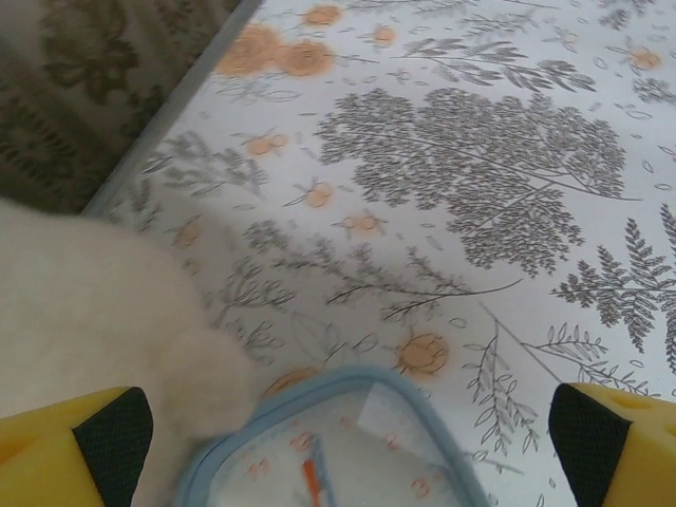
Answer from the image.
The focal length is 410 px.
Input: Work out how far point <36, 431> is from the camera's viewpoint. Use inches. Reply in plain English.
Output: Roughly 2.8 inches from the viewpoint.
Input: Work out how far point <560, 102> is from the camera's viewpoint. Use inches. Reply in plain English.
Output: Roughly 8.6 inches from the viewpoint.
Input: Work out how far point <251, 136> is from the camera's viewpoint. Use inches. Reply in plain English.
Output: Roughly 9.1 inches from the viewpoint.
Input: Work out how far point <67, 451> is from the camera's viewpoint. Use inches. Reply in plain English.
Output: Roughly 2.7 inches from the viewpoint.
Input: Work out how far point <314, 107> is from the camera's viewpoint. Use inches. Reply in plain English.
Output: Roughly 9.3 inches from the viewpoint.
